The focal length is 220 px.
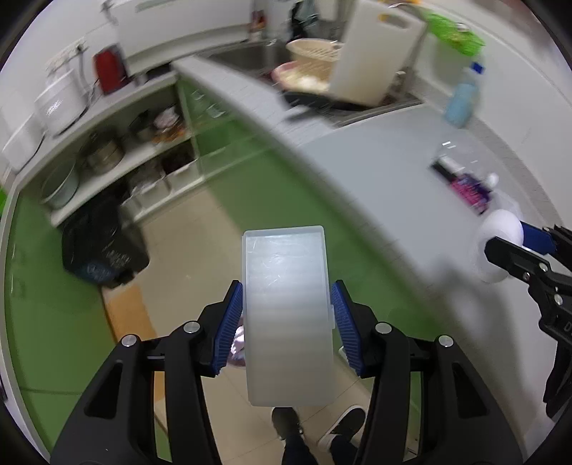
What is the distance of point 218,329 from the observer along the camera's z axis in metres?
0.076

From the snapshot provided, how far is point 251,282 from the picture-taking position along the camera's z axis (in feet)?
0.402

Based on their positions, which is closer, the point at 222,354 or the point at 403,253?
the point at 222,354

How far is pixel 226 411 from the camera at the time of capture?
2.333 feet

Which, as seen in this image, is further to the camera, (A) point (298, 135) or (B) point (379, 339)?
(A) point (298, 135)

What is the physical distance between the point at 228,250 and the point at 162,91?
973 mm

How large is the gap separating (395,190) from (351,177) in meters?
0.065

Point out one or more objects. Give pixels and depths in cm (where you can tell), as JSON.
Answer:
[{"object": "black bag", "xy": [104, 247], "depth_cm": 73.1}, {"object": "translucent plastic lid", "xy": [286, 308], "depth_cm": 11.8}, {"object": "foam cylinder", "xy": [502, 224]}, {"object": "grey countertop", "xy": [375, 172], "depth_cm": 28.2}]

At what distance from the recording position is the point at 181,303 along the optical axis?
3.169 feet

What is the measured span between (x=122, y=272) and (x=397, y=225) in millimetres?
1257

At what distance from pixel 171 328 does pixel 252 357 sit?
103.8 centimetres

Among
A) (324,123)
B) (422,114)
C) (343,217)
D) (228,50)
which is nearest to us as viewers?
(343,217)

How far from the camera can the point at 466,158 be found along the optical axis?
33.9 cm

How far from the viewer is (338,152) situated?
29.9 cm

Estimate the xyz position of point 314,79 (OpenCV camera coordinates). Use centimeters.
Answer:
(7.1, -37.2, 43.8)

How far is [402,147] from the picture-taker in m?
0.322

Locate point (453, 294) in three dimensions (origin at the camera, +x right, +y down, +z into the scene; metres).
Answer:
(0.198, 0.074, 0.194)

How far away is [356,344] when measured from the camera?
0.070 metres
